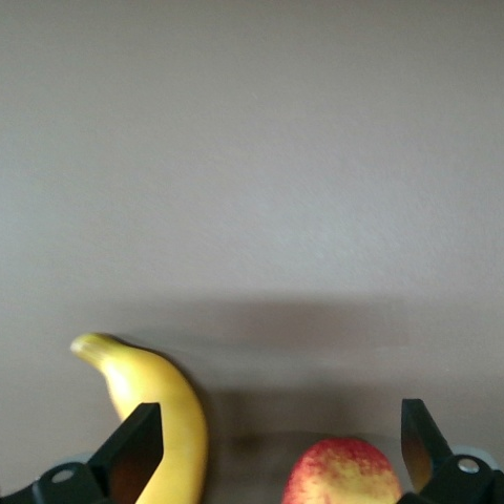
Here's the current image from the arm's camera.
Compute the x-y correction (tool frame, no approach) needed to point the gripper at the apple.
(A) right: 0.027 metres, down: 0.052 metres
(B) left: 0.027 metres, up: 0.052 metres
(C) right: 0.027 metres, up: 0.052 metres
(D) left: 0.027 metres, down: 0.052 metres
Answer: A
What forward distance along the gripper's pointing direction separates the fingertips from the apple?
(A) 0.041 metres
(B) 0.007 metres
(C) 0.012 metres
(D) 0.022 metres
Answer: A
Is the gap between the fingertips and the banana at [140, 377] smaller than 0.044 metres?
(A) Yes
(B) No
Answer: B
